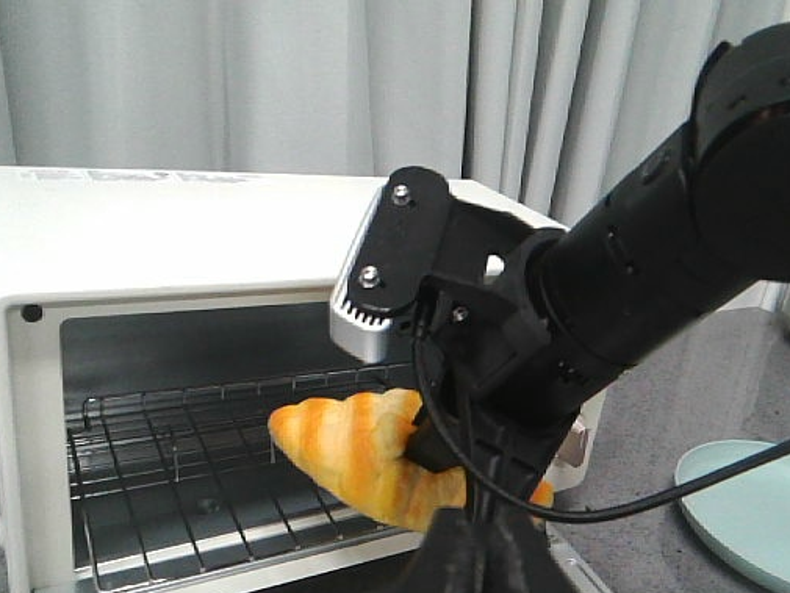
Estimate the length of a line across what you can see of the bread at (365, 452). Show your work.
Actual span ~ 7.7 cm
Edge pixels: (335, 399), (410, 528)
Apparent span = sqrt((410 - 335)**2 + (528 - 399)**2) = 149 px
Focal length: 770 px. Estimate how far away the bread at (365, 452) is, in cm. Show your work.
Depth = focal length * actual span / apparent span = 770 * 7.7 / 149 = 39.8 cm
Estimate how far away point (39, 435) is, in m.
0.343
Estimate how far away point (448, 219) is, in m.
0.287
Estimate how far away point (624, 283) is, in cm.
25.5
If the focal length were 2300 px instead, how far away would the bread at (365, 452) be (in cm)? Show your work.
Depth = focal length * actual span / apparent span = 2300 * 7.7 / 149 = 118.9 cm
